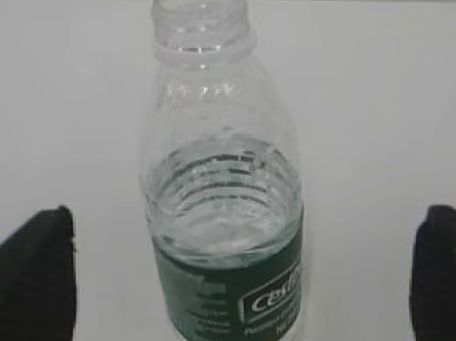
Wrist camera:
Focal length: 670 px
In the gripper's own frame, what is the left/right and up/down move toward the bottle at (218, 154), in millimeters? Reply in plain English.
The alignment correction needed for the bottle at (218, 154) in gripper coordinates is 5 millimeters left and 46 millimeters down.
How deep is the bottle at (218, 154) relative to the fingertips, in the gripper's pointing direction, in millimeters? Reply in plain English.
The approach-axis offset between the TCP and the bottle at (218, 154) is 107 millimeters.
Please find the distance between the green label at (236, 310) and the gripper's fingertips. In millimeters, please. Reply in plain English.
Measured at the fingertips, my distance to the green label at (236, 310) is 151 millimeters.
